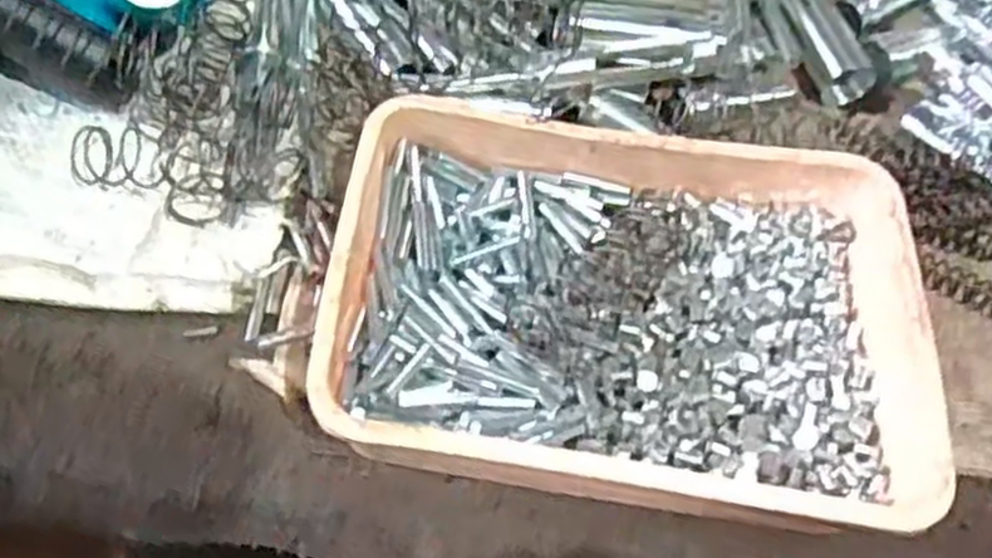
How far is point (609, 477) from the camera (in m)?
0.30
